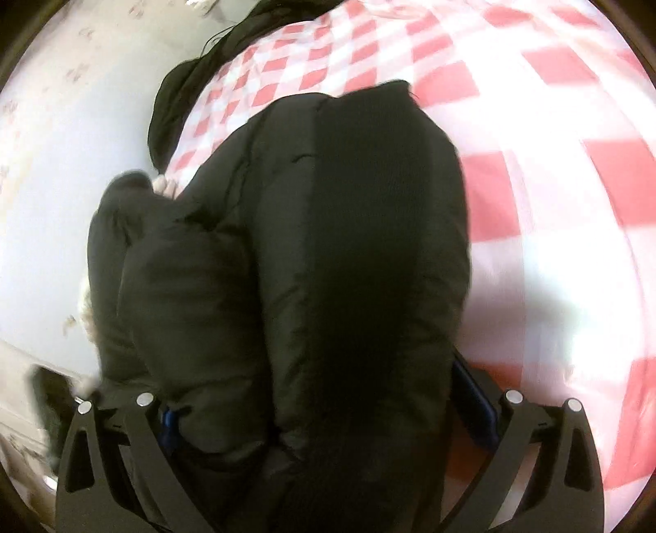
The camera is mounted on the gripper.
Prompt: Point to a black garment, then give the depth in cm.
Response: (185, 94), 51.3 cm

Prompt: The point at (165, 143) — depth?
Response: 54.0 cm

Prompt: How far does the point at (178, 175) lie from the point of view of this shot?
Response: 46.4 cm

